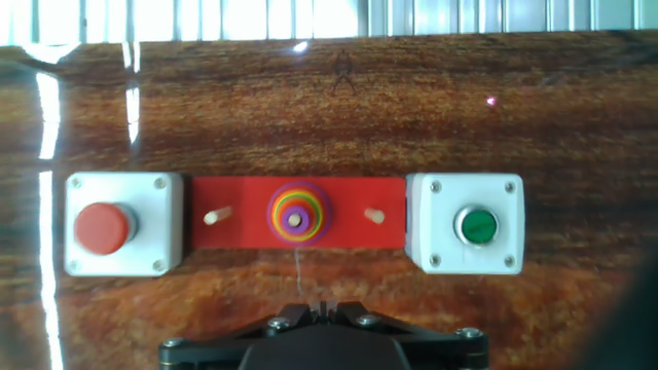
depth from camera for pixel (490, 104) As far as I can tell, pixel (490, 104) is 15.9 inches from the camera.
how far away is the tiny purple-magenta Hanoi block at (295, 209) from the camera in this shot Looking through the camera, the tiny purple-magenta Hanoi block at (295, 209) is about 13.0 inches away.
I'm wondering how far the red button at (103, 227) is from the tiny purple-magenta Hanoi block at (295, 209). The vector from the tiny purple-magenta Hanoi block at (295, 209) to the red button at (103, 227) has a length of 4.9 inches.
whats closer to the camera pixel (7, 82) or the green button at (478, 226) Of pixel (7, 82) and the green button at (478, 226), the shallower in depth is the green button at (478, 226).
